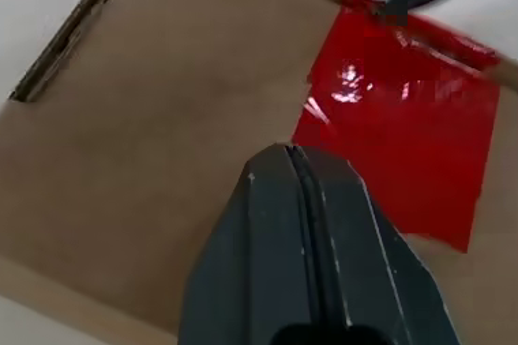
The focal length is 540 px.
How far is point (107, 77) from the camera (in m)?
0.116
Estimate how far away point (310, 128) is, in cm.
12.1
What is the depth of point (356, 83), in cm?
13.1
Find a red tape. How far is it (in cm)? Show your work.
Pixel: (406, 117)
Endpoints: (311, 85), (489, 155)
Apparent size = √((489 - 311)² + (155 - 85)²) = 191 px
Real size ≈ 4.6 cm
Distance from the camera = focal length × real size / apparent size = 540 × 4.6 / 191 = 13.0 cm
